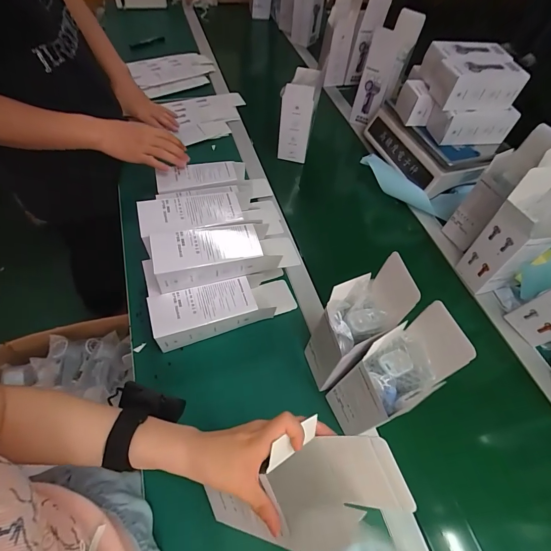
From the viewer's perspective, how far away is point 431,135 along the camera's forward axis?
0.77 m

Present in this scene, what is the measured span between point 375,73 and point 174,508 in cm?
98.5

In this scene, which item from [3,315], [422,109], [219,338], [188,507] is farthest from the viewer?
[3,315]

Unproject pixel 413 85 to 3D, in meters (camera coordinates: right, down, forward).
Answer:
(0.309, -0.425, 0.762)

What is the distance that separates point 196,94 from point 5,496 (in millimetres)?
1042

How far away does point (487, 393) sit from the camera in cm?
72.1

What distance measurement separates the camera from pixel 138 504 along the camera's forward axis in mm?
392

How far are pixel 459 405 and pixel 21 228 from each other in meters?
1.96

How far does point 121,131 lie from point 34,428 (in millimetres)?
544

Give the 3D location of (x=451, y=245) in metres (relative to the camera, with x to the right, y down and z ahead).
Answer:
(0.385, -0.066, 0.746)

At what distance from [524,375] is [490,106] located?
1.795 feet

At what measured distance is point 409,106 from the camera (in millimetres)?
758

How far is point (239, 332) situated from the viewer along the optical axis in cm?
59.0

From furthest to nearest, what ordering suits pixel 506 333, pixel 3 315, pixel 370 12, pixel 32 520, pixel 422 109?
pixel 3 315, pixel 370 12, pixel 422 109, pixel 506 333, pixel 32 520

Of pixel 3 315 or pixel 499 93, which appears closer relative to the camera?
pixel 499 93

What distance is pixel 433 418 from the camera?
819mm

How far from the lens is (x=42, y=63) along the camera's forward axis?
57.9 centimetres

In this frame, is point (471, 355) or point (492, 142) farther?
point (492, 142)

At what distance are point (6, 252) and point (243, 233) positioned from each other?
1701 mm

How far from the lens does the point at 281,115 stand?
0.77 meters

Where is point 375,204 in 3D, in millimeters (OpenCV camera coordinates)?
(274, -195, 934)

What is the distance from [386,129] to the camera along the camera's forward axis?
859 millimetres
